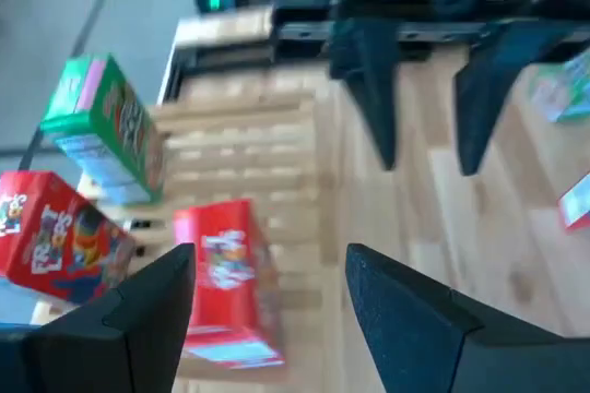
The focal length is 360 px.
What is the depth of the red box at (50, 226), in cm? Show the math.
Physical size ≈ 7.1 cm
Edge pixels: (35, 289), (62, 180)
Size in the image = √((62 − 35)² + (289 − 180)²) = 112 px
Distance from the camera = focal length × physical size ÷ size in the image = 360 × 7.1 ÷ 112 = 22.8 cm
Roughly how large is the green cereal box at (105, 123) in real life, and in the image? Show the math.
Physical size ≈ 11.9 cm
Edge pixels: (60, 78), (162, 179)
Size in the image = √((162 − 60)² + (179 − 78)²) = 144 px
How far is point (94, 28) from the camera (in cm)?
252.8
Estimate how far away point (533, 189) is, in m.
0.44
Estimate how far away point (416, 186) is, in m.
0.48
